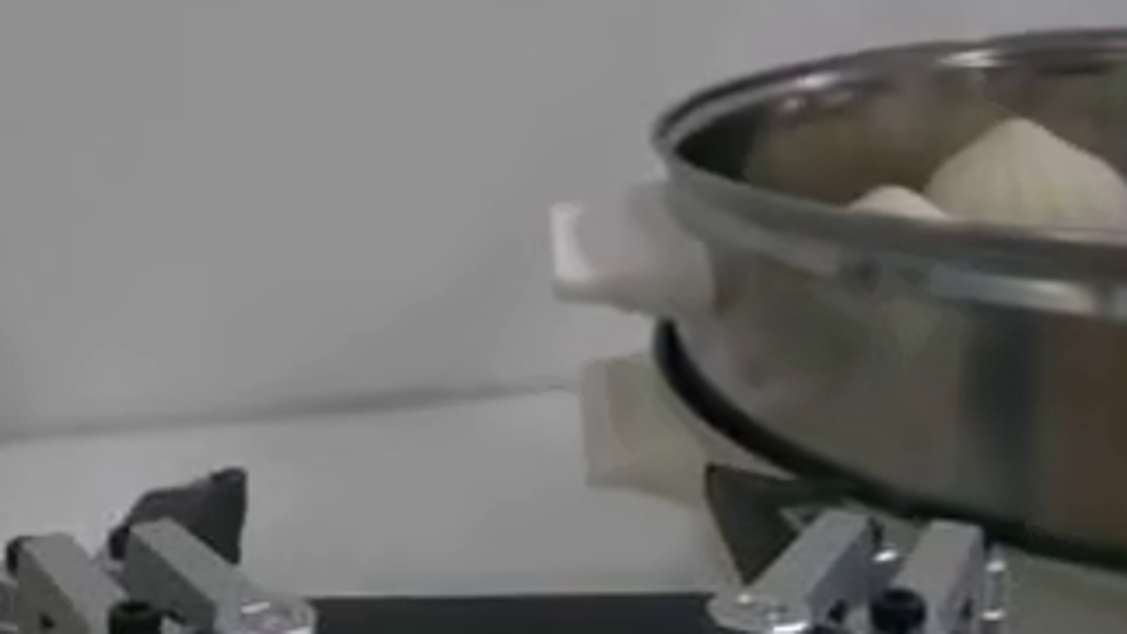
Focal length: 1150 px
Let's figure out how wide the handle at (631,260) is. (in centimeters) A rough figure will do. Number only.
4
